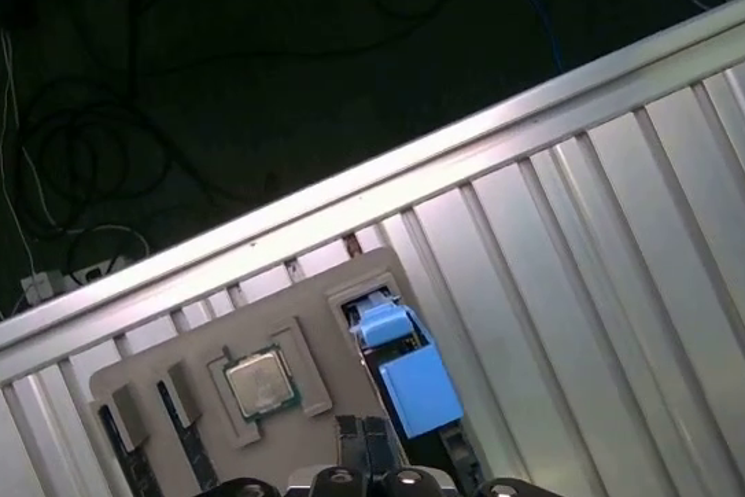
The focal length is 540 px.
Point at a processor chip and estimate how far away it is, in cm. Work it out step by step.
Position in the image: (259, 380)
Opposite edges: (249, 355), (272, 411)
Apparent size = √((272 - 249)² + (411 - 355)²) = 61 px
Actual size ≈ 3.6 cm
Depth = focal length · actual size / apparent size = 540 · 3.6 / 61 = 31.9 cm
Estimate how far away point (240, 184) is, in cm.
118.8
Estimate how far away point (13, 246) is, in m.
1.211
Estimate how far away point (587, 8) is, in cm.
118.4
